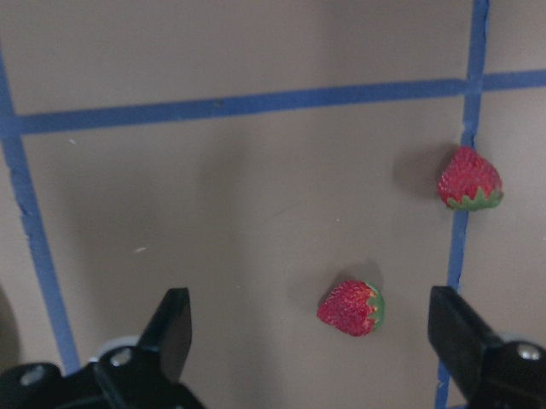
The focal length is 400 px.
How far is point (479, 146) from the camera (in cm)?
22.9
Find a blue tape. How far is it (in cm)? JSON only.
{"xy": [12, 144], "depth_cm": 18.9}
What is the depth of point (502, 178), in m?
0.238
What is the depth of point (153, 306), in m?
0.228
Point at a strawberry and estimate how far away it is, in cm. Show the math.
Position in the image: (471, 183)
Edges: (446, 169), (499, 202)
Apparent size = sqrt((499 - 446)^2 + (202 - 169)^2) = 62 px
Physical size ≈ 3.1 cm
Depth = focal length * physical size / apparent size = 400 * 3.1 / 62 = 20.0 cm
